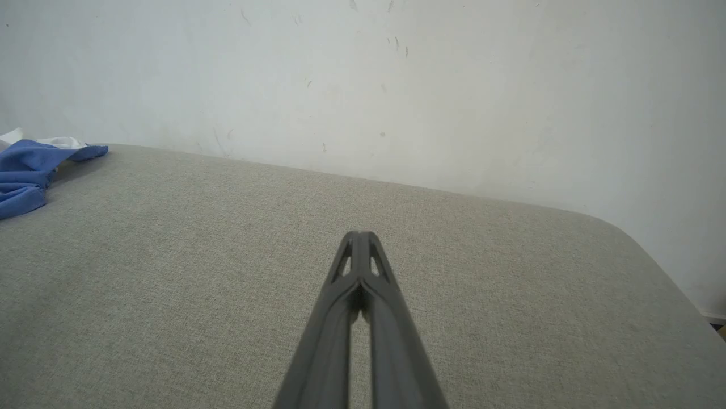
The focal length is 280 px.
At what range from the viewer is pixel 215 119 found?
0.62 metres

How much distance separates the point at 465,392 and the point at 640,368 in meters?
0.17

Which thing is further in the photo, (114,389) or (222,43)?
(222,43)

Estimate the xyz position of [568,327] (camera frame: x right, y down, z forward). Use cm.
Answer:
(20.0, 11.9, 26.2)

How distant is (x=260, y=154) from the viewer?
25.60 inches

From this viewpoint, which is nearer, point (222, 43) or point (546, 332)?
point (546, 332)

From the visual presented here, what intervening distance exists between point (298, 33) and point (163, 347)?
49.8cm

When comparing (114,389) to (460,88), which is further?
(460,88)

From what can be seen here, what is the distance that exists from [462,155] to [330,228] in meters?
0.34

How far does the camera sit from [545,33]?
417 millimetres

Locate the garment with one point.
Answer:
[25,173]

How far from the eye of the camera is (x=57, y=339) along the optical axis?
0.711 ft

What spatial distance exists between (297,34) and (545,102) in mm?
448

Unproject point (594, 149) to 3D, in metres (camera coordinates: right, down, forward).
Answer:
(0.425, -0.098, 0.496)

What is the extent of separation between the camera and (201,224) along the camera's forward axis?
0.33 metres

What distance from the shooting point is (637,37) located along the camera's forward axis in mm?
391

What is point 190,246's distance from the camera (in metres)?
0.30

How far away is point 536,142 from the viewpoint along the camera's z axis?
51.2 cm
